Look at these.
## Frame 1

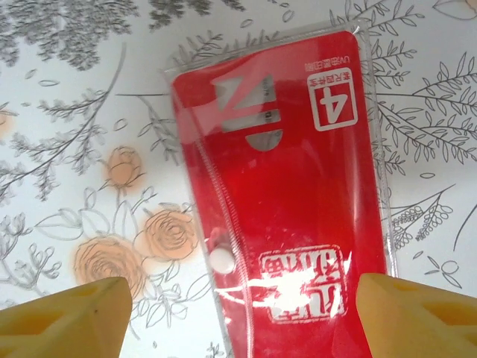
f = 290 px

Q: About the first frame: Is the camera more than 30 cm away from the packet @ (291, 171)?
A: no
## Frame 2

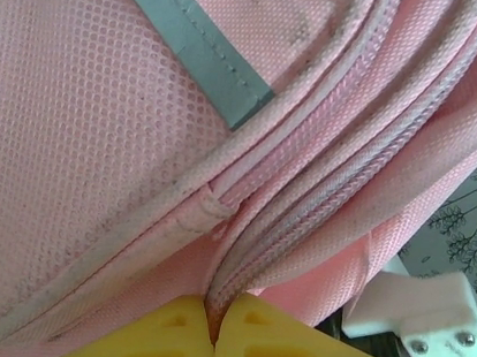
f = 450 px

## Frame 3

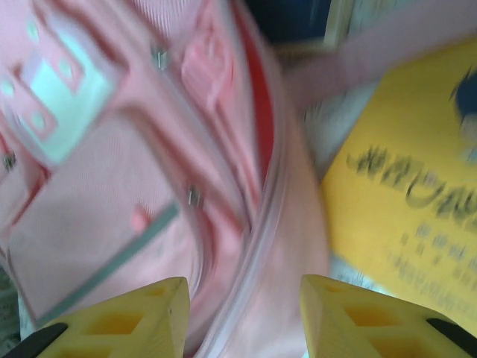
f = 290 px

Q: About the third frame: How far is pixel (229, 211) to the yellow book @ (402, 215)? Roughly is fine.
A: 10 cm
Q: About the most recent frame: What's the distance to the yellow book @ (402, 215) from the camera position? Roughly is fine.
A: 15 cm
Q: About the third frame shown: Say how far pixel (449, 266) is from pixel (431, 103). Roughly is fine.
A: 8 cm
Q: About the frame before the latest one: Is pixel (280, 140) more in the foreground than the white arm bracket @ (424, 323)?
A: yes
